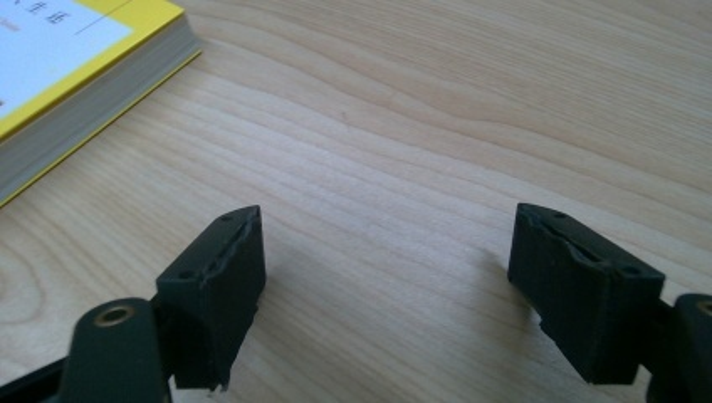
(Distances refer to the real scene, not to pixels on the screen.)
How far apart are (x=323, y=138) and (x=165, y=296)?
0.082 metres

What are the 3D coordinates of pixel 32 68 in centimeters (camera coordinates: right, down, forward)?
(-11.0, -4.6, 12.4)

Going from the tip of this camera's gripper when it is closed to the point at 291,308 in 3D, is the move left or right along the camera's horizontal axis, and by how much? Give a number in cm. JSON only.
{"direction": "left", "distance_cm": 2.7}

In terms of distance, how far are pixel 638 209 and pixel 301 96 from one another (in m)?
0.122

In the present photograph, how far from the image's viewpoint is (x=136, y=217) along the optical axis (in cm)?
11.6

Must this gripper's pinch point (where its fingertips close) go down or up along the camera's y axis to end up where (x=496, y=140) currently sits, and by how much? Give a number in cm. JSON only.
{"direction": "up", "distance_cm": 2.8}

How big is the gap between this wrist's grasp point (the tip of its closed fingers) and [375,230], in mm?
4

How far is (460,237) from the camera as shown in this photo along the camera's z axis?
111mm

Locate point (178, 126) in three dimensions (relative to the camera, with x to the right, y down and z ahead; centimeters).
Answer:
(-6.5, -2.7, 13.4)

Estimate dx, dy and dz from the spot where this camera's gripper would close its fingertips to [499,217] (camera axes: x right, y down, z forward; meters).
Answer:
(0.036, -0.001, 0.002)

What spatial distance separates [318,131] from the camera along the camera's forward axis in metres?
0.132

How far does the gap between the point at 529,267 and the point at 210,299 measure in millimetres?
66

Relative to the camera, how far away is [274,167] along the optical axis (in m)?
0.125

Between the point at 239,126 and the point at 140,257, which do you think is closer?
the point at 140,257

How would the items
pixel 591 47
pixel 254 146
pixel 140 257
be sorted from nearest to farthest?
pixel 140 257, pixel 254 146, pixel 591 47

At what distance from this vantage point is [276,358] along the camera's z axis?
9.4cm

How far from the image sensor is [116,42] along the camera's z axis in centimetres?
13.0

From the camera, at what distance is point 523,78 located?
0.476 feet

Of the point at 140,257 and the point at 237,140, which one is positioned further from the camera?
the point at 237,140

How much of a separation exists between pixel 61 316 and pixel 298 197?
7.3cm

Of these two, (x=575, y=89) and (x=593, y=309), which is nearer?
(x=593, y=309)

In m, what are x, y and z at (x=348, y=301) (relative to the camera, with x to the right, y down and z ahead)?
(-0.002, 0.028, 0.102)

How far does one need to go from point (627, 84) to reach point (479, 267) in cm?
10.3

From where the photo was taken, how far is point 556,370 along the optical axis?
0.303ft

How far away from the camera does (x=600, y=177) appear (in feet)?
0.398

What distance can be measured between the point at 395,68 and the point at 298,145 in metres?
0.054

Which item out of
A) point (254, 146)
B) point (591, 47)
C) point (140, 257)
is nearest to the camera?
point (140, 257)
